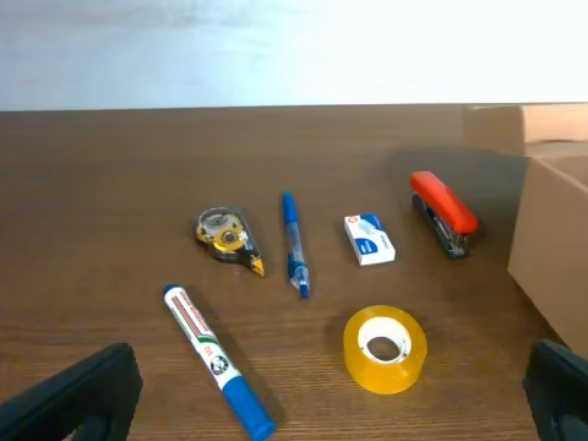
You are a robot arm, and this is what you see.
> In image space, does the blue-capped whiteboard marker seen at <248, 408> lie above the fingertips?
no
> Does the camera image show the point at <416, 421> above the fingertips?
no
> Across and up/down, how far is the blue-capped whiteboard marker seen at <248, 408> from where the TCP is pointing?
left: 5.1 cm; down: 12.6 cm
